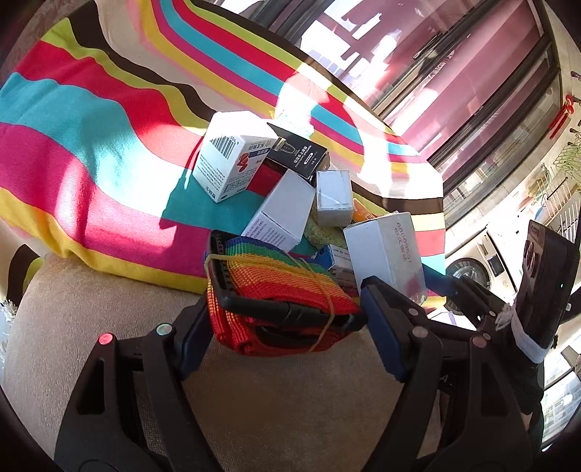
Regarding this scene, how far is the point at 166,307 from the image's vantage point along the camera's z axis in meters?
0.106

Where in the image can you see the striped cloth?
(91,153)

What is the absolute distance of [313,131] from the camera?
44.7 cm

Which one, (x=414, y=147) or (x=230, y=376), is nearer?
(x=230, y=376)

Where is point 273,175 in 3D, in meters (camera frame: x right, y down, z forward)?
(-0.019, -0.050, 0.213)

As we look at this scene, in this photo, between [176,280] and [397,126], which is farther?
[397,126]

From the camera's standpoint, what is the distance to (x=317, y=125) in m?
0.468

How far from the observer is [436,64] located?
0.520 m

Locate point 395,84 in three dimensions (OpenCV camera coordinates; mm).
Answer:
(363, -504, 618)

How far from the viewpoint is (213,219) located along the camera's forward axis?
16.5 centimetres

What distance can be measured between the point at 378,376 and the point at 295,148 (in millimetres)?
229

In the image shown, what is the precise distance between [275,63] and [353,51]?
388 mm

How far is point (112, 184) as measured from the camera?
0.112 m

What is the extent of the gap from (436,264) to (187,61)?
650 mm

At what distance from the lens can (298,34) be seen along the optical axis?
0.424m

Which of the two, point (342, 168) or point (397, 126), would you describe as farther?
point (397, 126)

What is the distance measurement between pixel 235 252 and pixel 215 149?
9.1 cm

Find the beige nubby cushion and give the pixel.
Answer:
(283, 407)

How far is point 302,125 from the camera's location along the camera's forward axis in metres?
0.383
